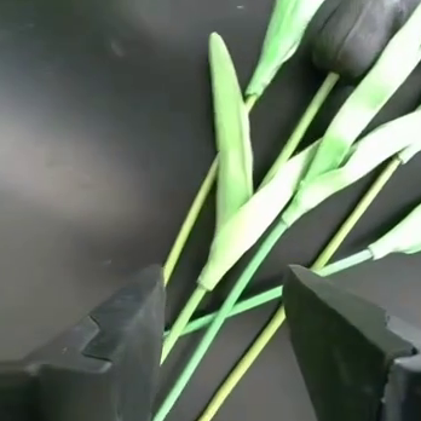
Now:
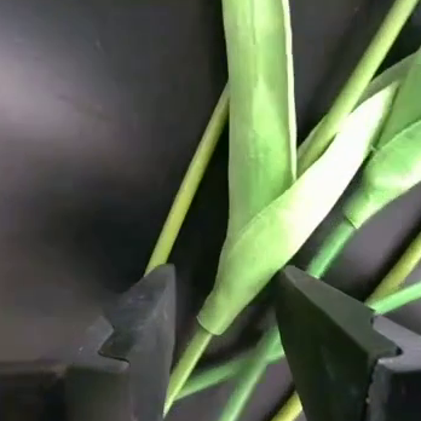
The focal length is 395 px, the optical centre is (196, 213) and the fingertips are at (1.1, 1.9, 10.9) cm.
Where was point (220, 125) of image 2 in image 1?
[213, 176]
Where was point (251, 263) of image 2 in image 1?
[229, 247]
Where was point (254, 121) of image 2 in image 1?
[229, 169]
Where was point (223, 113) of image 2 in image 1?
[214, 170]
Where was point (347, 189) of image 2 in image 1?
[285, 206]
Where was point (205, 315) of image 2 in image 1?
[201, 279]
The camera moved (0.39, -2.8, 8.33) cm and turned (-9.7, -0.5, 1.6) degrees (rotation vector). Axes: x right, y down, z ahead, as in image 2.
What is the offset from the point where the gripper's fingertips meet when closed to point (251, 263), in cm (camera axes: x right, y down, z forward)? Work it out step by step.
In image 1: (229, 247)
Lens distortion: small
Corrected for the turn = (229, 247) rotated by (9.7, 0.5, -1.6) degrees = (232, 179)
Parallax in y = 179 - 263 = -84 px
Pixels from centre = 179 - 213 = -34 px
Depth = (focal length * move down - pixels from centre * move ahead) / parallax = (395 * (-2.8) - (-34) * 8.33) / (-84) = (-1106 - (-283.22)) / (-84) = -822.78 / (-84) = 9.8 cm
Right of the camera = (x - centre x) * depth / focal length = (251 - 196) * 9.8 / 395 = 1.4 cm
Down from the camera = (y - centre y) * depth / focal length = (263 - 213) * 9.8 / 395 = 1.2 cm
From the fingertips = (right, down, depth) - fingertips = (1.4, 1.2, 9.8) - (1.1, 1.9, 10.9) = (0.3, -0.7, -1.1) cm
Between the fingers? yes
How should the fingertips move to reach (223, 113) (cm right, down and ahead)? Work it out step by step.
In image 1: (214, 170)
Lens distortion: small, but the point shifts too little to triangulate reliably
Depth ~ 10.3 cm
Right of the camera = (x - centre x) * depth / focal length = (223 - 196) * 10.3 / 395 = 0.7 cm
Down from the camera = (y - centre y) * depth / focal length = (113 - 213) * 10.3 / 395 = -2.6 cm
From the fingertips = (right, down, depth) - fingertips = (0.7, -2.6, 10.3) - (1.1, 1.9, 10.9) = (-0.4, -4.5, -0.6) cm
Between the fingers? no
